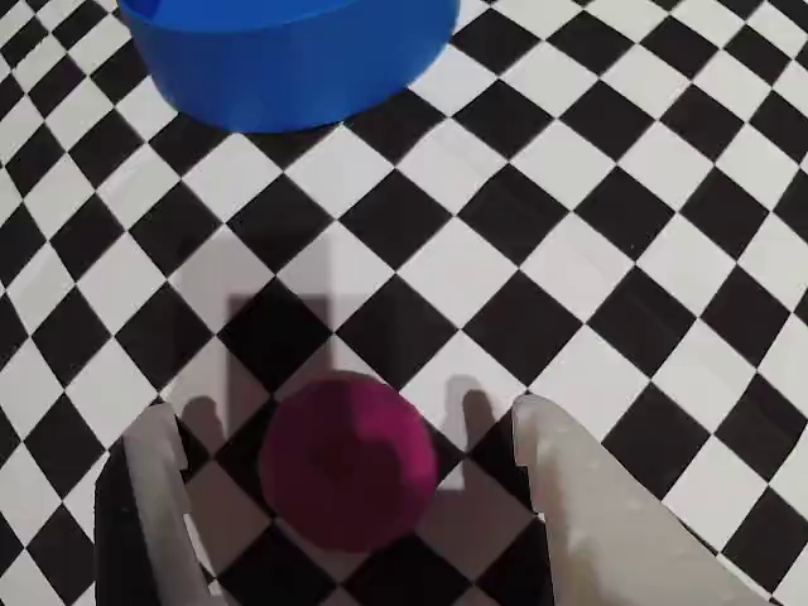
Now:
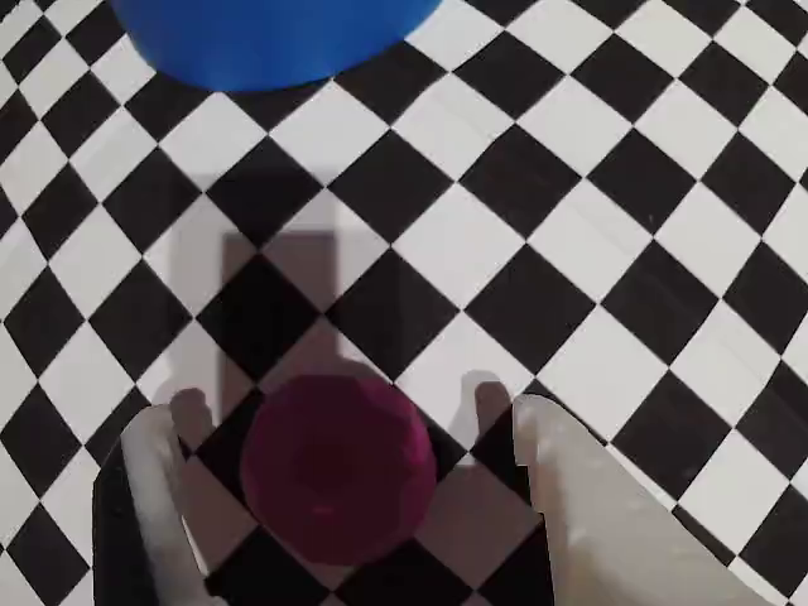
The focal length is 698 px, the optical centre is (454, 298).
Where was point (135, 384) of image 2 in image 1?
[159, 394]
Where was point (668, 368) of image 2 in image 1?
[650, 380]
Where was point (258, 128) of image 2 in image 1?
[274, 166]
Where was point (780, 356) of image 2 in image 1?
[756, 369]
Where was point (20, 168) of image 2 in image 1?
[48, 197]
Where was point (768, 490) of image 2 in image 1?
[747, 491]
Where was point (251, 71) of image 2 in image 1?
[269, 113]
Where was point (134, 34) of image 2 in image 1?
[157, 77]
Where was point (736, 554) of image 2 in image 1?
[719, 551]
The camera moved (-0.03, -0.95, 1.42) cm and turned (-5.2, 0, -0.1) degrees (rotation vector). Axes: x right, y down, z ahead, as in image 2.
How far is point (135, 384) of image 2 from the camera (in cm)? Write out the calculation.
In image 1: (159, 394)
Lens distortion: too large to triangulate
Depth ≈ 13.3 cm
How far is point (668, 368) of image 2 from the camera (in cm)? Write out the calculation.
In image 1: (650, 380)
Lens distortion: too large to triangulate
Depth ≈ 13.7 cm
